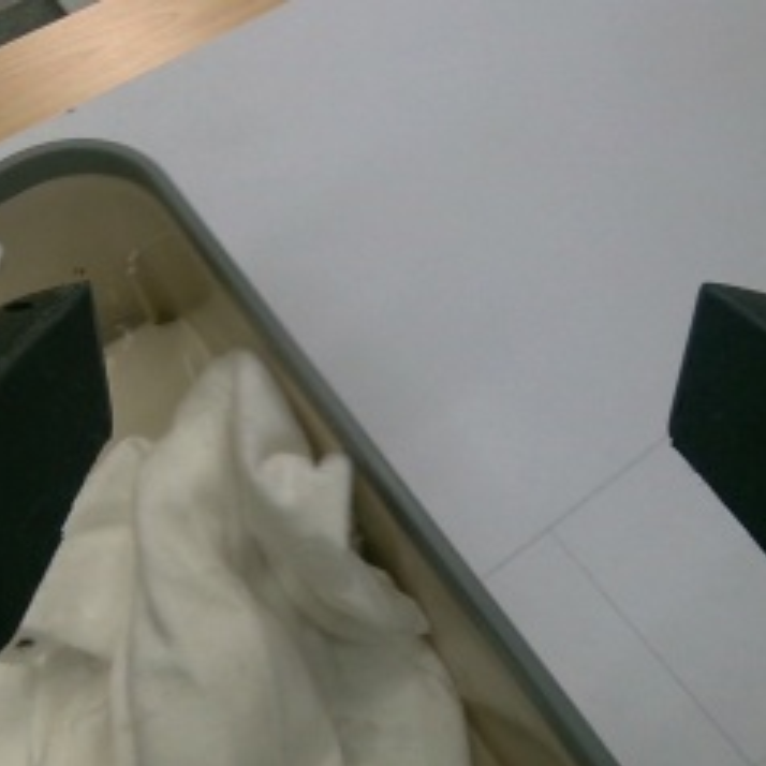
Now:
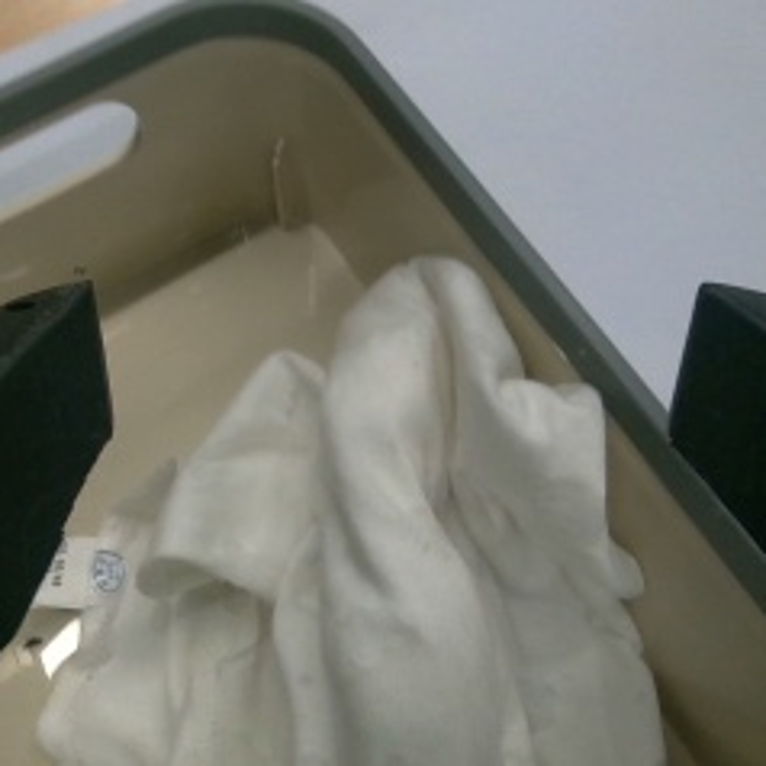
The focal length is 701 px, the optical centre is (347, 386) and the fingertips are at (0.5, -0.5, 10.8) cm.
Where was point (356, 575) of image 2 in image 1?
[151, 630]
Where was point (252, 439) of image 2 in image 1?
[99, 516]
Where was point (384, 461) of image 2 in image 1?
[179, 529]
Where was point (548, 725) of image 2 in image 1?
[369, 758]
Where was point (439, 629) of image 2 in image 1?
[211, 672]
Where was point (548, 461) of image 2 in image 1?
[296, 522]
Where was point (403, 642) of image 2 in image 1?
[180, 685]
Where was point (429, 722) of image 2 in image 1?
[197, 754]
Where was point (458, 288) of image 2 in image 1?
[244, 378]
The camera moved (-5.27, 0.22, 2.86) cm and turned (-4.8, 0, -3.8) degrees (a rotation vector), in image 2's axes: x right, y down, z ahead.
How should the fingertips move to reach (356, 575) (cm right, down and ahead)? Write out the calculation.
Match in image 1: (151, 630)
Lens distortion: small
With the camera's turn undone = (151, 630) rotated by (4.8, 0, 3.8) degrees = (142, 553)
Disparity in x = 142 - 356 = -214 px
Pixels from centre = 142 - 347 = -205 px
Depth = (focal length * move right - pixels from centre * move ahead) / disparity = (701 * (-5.27) - (-205) * 2.86) / (-214) = (-3694.27 - (-586.3)) / (-214) = -3107.97 / (-214) = 14.5 cm
Right of the camera = (x - centre x) * depth / focal length = (356 - 347) * 14.5 / 701 = 0.2 cm
Down from the camera = (y - centre y) * depth / focal length = (575 - 386) * 14.5 / 701 = 3.9 cm
From the fingertips = (right, down, depth) - fingertips = (0.2, 3.9, 14.5) - (0.5, -0.5, 10.8) = (-0.3, 4.4, 3.7) cm
Between the fingers? no
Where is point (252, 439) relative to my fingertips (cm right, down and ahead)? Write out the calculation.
Match in image 1: (99, 516)
Lens distortion: small
With the camera's turn undone = (99, 516) rotated by (4.8, 0, 3.8) degrees = (96, 440)
Disparity in x = 96 - 252 = -156 px
Pixels from centre = 96 - 347 = -251 px
Depth = (focal length * move right - pixels from centre * move ahead) / disparity = (701 * (-5.27) - (-251) * 2.86) / (-156) = (-3694.27 - (-717.86)) / (-156) = -2976.41 / (-156) = 19.1 cm
Right of the camera = (x - centre x) * depth / focal length = (252 - 347) * 19.1 / 701 = -2.6 cm
Down from the camera = (y - centre y) * depth / focal length = (439 - 386) * 19.1 / 701 = 1.4 cm
From the fingertips = (right, down, depth) - fingertips = (-2.6, 1.4, 19.1) - (0.5, -0.5, 10.8) = (-3.1, 1.9, 8.3) cm
Between the fingers? no
